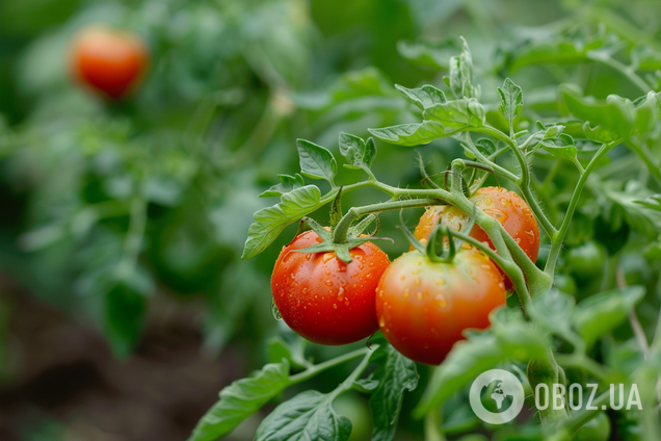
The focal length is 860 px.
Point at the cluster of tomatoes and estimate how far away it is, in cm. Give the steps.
Pixel: (402, 285)
Opposite edges: (280, 312), (537, 252)
Size in the image = sqrt((537 - 280)^2 + (312 - 252)^2) = 264 px
Actual size: about 13.5 cm
Distance from the camera = focal length * actual size / size in the image = 860 * 13.5 / 264 = 44.0 cm
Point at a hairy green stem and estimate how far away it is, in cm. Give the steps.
Pixel: (572, 208)
Opposite edges: (545, 271), (604, 144)
Size in the image = sqrt((604 - 545)^2 + (271 - 144)^2) = 140 px
Actual size: about 7.0 cm
Distance from the camera = focal length * actual size / size in the image = 860 * 7.0 / 140 = 43.0 cm
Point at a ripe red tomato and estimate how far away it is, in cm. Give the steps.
Pixel: (437, 302)
Opposite edges: (380, 328), (499, 273)
Size in the image = sqrt((499 - 380)^2 + (328 - 273)^2) = 131 px
Actual size: about 6.2 cm
Distance from the camera = focal length * actual size / size in the image = 860 * 6.2 / 131 = 40.7 cm
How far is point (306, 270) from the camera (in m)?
0.446
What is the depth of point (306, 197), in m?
0.424
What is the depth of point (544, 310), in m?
0.359
